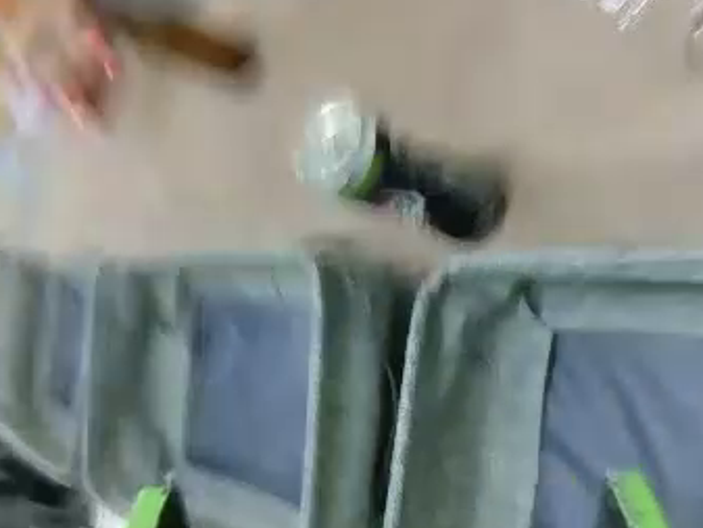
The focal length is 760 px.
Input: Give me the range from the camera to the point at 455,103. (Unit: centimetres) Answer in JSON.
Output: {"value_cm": 51.3}
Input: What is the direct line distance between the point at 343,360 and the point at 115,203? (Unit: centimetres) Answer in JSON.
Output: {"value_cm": 50.7}
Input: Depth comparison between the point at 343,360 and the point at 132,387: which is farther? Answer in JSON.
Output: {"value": "point at 132,387"}
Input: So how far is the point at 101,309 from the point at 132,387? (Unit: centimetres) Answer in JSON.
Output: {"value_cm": 7.7}
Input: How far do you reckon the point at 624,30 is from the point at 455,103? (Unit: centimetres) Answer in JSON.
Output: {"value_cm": 13.2}
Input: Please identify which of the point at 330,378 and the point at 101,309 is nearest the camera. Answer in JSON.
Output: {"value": "point at 330,378"}
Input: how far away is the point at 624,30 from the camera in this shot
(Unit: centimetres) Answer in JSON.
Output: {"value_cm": 42.6}
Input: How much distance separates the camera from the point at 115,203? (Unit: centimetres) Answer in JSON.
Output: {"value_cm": 85.4}
